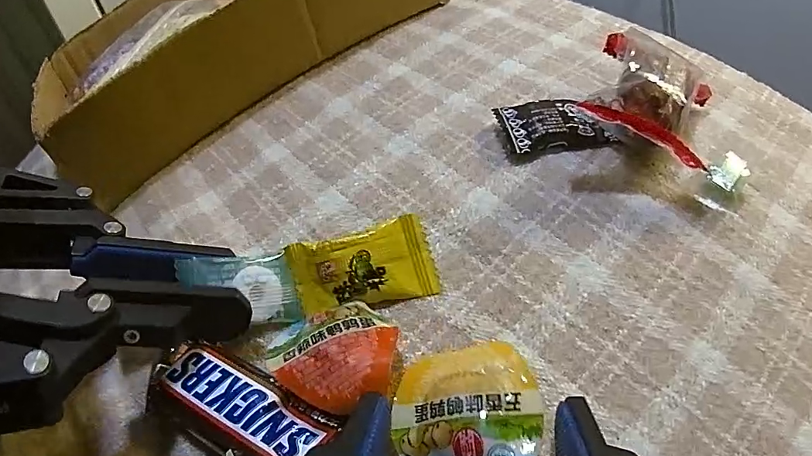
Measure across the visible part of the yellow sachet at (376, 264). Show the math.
Real size ≈ 4.6 cm
Endpoints: (296, 286), (430, 251)
Apparent size = √((430 − 296)² + (286 − 251)²) = 138 px
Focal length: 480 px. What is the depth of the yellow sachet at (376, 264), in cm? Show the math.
Depth = focal length × real size / apparent size = 480 × 4.6 / 138 = 16.0 cm
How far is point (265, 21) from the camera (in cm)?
19.6
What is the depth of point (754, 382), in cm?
13.3
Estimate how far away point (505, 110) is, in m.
0.196
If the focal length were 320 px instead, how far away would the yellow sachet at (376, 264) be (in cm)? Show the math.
Depth = focal length × real size / apparent size = 320 × 4.6 / 138 = 10.7 cm
